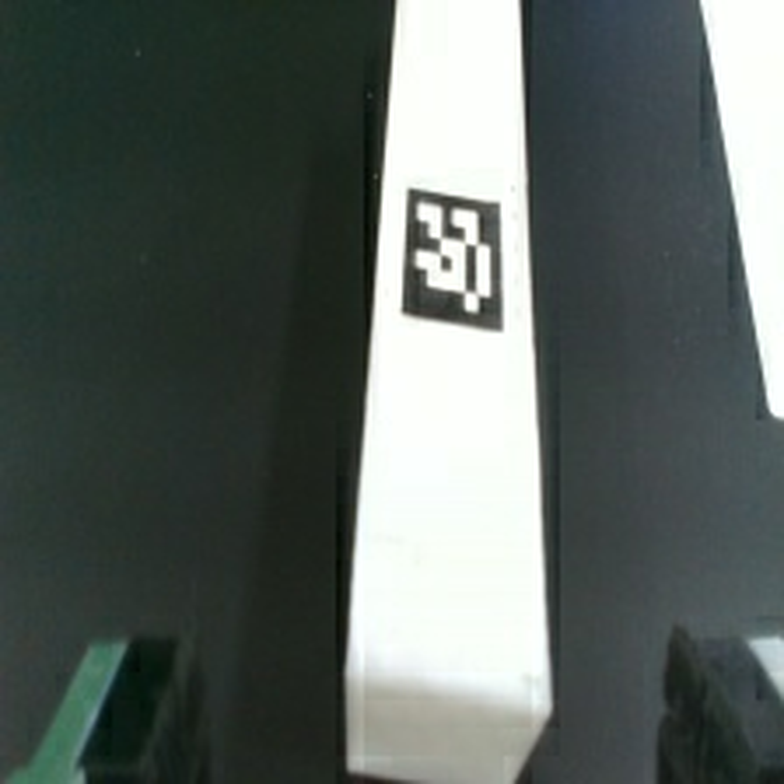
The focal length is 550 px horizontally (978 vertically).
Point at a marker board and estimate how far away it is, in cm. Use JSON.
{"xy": [446, 666], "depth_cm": 8.1}
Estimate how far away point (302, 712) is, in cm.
10.9
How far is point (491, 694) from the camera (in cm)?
8.1
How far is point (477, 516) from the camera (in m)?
0.089
